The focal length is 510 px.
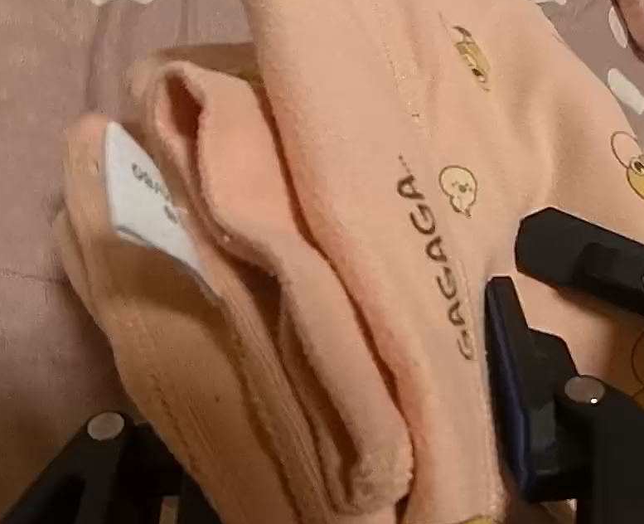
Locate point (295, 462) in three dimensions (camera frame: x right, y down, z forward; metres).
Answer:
(-0.005, 0.032, 0.076)

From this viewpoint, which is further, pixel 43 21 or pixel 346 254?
pixel 43 21

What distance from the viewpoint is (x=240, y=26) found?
273mm

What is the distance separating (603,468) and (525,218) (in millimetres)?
71

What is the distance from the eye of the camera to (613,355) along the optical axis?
0.396 ft

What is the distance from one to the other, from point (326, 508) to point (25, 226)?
0.157m

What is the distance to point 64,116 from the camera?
0.645 feet

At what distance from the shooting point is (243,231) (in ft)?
0.259

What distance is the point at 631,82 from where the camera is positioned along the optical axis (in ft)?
1.764

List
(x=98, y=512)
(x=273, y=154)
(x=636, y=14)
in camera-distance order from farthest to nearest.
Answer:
(x=636, y=14) > (x=273, y=154) > (x=98, y=512)

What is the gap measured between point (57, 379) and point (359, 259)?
134 mm

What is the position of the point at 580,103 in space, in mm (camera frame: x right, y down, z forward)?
(74, -44, 127)

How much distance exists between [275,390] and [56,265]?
0.134 meters

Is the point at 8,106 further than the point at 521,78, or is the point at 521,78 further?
the point at 8,106

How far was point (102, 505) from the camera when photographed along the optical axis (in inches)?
2.62

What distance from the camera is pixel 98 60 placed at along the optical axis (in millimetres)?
215

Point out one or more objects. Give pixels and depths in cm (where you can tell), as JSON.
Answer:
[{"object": "white label", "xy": [148, 196]}, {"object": "small peach garment", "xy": [360, 205], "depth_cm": 8.1}]

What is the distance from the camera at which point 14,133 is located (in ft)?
0.597
